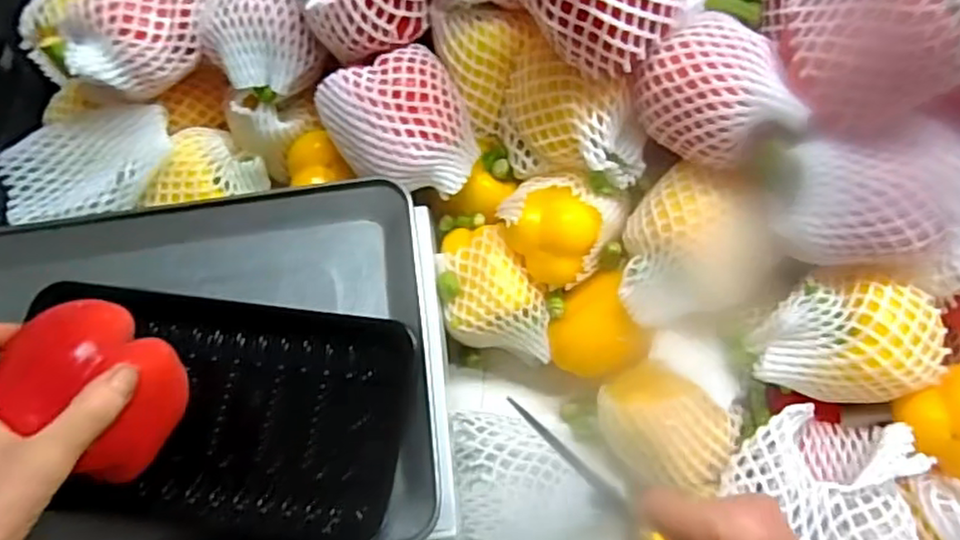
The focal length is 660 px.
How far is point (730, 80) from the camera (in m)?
0.389
